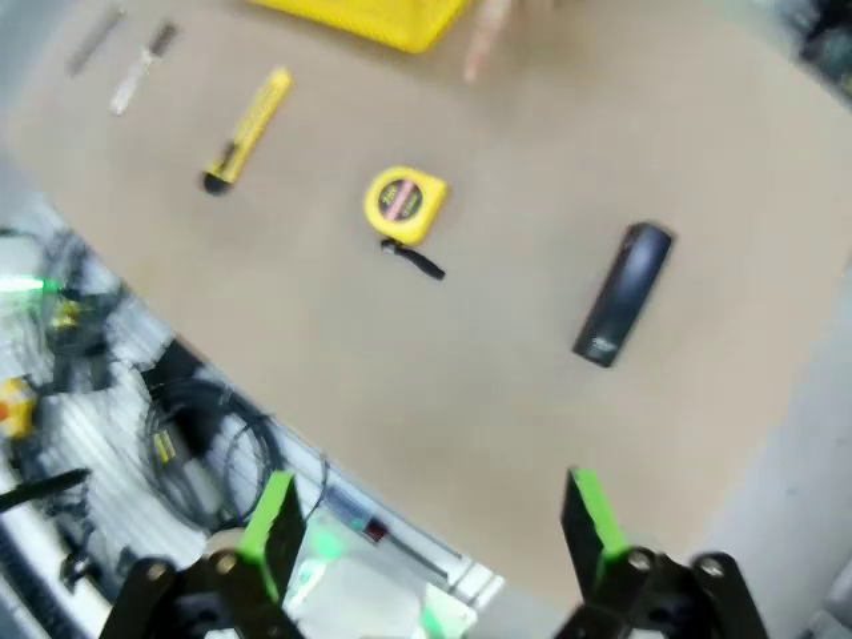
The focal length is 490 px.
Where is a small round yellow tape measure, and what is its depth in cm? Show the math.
Location: (404, 199)
Endpoints: (386, 234), (417, 171)
Apparent span = sqrt((417 - 386)^2 + (234 - 171)^2) = 70 px
Physical span: about 6.0 cm
Distance = focal length * physical span / apparent span = 490 * 6.0 / 70 = 42.0 cm
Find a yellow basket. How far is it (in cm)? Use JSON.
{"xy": [406, 25], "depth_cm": 35.9}
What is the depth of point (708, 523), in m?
0.357
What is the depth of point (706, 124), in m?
0.362
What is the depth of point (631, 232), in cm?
36.2
